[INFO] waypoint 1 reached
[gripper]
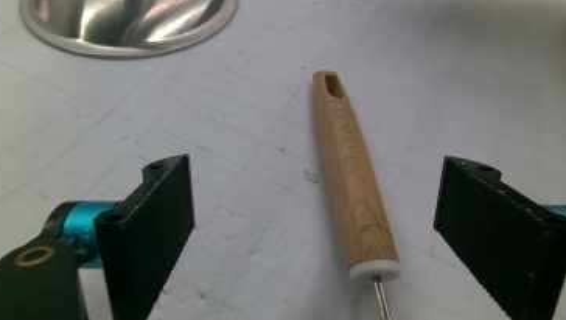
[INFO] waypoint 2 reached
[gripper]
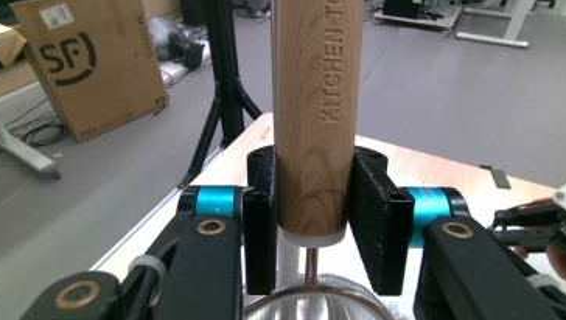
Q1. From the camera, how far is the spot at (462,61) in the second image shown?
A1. About 235.4cm

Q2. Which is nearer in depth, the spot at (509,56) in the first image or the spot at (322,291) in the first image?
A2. The spot at (322,291) in the first image

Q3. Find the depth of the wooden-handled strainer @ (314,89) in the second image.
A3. About 8.4cm

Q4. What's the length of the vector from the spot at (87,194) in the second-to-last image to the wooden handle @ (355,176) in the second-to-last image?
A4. About 12.0cm

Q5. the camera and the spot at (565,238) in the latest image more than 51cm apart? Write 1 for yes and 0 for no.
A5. 0

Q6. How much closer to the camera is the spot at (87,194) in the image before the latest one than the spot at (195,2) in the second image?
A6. 268.0cm

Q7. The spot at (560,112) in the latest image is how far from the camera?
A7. About 183.5cm

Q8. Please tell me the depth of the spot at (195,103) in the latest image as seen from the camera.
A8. About 197.4cm

